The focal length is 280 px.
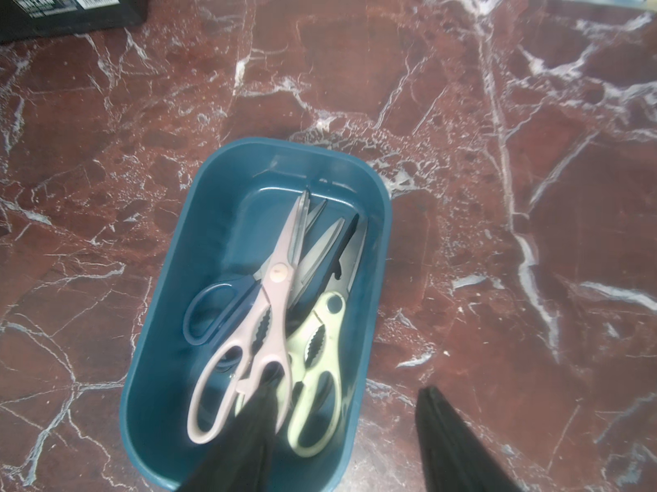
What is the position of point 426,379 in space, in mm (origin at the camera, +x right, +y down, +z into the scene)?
(90, 114, 248)

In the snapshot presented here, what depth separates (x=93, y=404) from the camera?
0.890 ft

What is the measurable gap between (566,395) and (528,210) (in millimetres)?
161

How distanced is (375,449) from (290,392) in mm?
94

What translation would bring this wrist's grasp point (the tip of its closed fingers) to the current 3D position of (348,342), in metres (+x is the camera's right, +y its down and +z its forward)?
(0.012, 0.030, 0.151)

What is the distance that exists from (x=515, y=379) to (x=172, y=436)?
11.46 inches

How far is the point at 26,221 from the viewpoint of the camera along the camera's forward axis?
316mm

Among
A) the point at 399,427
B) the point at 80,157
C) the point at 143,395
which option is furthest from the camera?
the point at 80,157

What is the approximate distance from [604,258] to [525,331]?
0.347ft

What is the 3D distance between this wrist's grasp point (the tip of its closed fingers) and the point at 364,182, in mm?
175

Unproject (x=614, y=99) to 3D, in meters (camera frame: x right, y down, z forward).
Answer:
(0.317, -0.151, 0.285)

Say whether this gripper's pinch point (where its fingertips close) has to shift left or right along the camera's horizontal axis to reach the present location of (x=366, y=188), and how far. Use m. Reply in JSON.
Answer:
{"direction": "right", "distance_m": 0.027}

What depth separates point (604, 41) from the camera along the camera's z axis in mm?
300

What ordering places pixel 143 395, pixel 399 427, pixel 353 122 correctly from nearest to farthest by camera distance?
1. pixel 143 395
2. pixel 399 427
3. pixel 353 122

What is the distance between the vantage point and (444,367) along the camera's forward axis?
249 millimetres

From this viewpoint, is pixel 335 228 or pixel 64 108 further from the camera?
pixel 64 108

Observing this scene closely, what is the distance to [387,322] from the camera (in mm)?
261

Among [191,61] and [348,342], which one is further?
[191,61]

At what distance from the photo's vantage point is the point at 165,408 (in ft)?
0.766

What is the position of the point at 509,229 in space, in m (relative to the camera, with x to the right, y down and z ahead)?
(0.183, -0.015, 0.267)

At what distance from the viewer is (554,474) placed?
0.734 feet

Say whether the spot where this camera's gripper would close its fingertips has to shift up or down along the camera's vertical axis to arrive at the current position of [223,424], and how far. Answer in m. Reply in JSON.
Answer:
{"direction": "down", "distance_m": 0.072}

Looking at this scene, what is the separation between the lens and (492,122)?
11.50 inches

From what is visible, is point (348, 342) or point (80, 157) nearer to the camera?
point (348, 342)

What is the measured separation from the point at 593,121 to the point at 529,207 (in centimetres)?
12.4

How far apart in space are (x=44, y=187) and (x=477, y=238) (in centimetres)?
46.7

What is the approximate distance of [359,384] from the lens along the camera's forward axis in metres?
0.191
